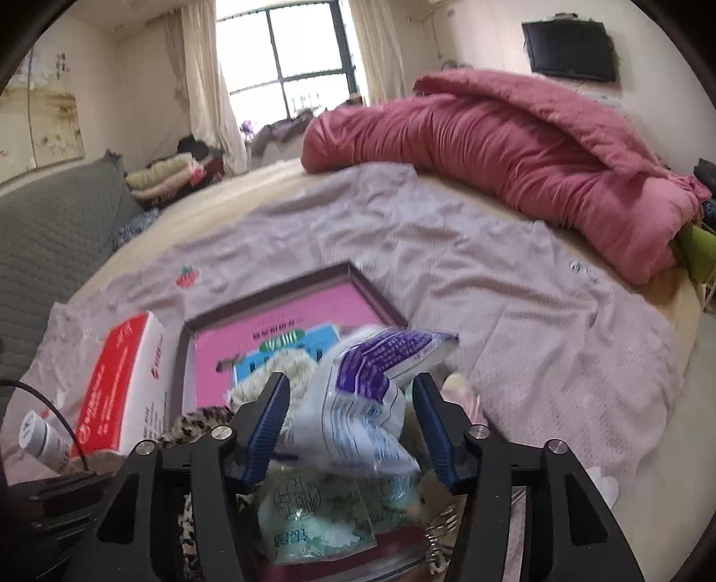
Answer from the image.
(1) The spot at pixel x=551, y=173 and the snack bag at x=358, y=403: which of them is farther from the lens?
Solution: The spot at pixel x=551, y=173.
(2) The spot at pixel x=460, y=156 and the spot at pixel x=475, y=460: which of them is farther from the lens?
Solution: The spot at pixel x=460, y=156.
(3) The spot at pixel x=133, y=434 and the spot at pixel x=572, y=202: which of them is farther from the lens?
Solution: The spot at pixel x=572, y=202.
(4) The spot at pixel x=269, y=290 and the spot at pixel x=265, y=244: which of them is farther from the lens?
Solution: The spot at pixel x=265, y=244.
(5) Can you estimate how far the spot at pixel x=551, y=173 is from the snack bag at x=358, y=403, in inches? Roughly is fine.
Solution: 19 inches.
